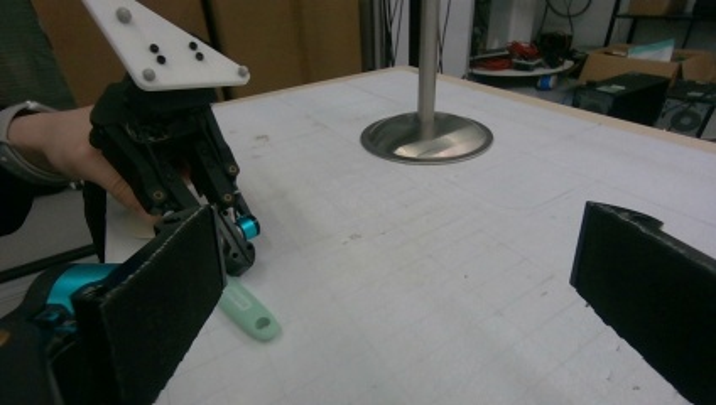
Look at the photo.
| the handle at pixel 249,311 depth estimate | 0.202 meters |
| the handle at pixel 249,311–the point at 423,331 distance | 0.095 meters |
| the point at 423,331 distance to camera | 0.192 meters |
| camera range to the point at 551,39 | 2.857 meters |
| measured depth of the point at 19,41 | 2.096 meters |
